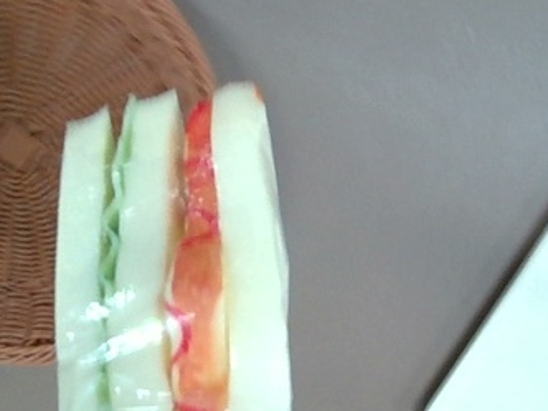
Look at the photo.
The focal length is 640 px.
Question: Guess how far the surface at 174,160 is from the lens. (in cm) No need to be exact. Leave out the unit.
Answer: 15

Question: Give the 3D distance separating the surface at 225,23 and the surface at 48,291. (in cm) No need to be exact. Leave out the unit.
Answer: 23

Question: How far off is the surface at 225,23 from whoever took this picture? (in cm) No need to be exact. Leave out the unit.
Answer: 44

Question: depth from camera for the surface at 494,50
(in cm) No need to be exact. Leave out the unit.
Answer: 45

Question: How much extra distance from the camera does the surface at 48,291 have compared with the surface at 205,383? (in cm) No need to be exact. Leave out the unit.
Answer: 35

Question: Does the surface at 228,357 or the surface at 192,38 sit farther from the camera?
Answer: surface at 192,38

